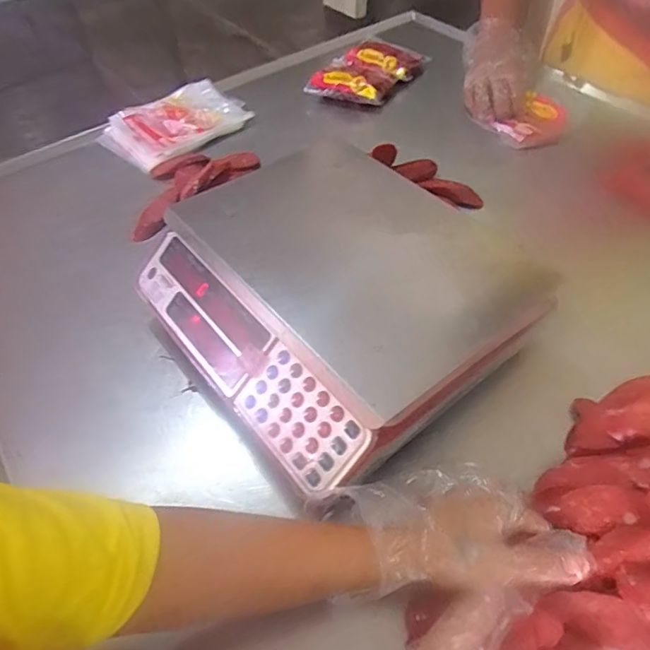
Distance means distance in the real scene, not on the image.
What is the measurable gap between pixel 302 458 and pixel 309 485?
0.076ft

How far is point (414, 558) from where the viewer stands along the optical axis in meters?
0.346

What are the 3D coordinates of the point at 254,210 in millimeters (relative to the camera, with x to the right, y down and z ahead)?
(-80, -131, 567)

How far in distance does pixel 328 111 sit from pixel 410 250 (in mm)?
574

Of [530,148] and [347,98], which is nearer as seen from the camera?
[530,148]

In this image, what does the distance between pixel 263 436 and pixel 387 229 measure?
0.255 m

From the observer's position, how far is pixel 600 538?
35.0 centimetres

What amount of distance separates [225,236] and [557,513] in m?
0.410

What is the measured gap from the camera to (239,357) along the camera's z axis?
0.491 m

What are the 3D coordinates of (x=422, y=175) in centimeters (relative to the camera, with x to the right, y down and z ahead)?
(15.1, -23.2, 77.0)

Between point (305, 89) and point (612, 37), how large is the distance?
21.95 inches

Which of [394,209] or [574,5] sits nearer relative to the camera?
[394,209]

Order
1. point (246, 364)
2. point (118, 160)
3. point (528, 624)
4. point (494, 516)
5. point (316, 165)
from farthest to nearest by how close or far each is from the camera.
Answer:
1. point (118, 160)
2. point (316, 165)
3. point (246, 364)
4. point (494, 516)
5. point (528, 624)

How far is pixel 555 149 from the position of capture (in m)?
0.813

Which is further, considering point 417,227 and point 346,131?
point 346,131

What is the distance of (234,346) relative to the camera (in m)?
0.496

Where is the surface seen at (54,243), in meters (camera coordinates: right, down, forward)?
(-0.399, -0.120, 0.731)

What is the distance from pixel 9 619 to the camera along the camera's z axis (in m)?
0.223

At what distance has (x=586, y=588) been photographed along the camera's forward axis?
1.128ft

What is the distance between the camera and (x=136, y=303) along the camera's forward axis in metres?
0.625

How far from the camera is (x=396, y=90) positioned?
97.1 cm

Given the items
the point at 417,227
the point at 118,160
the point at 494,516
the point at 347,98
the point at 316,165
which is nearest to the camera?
the point at 494,516

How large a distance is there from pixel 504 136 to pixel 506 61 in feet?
0.424
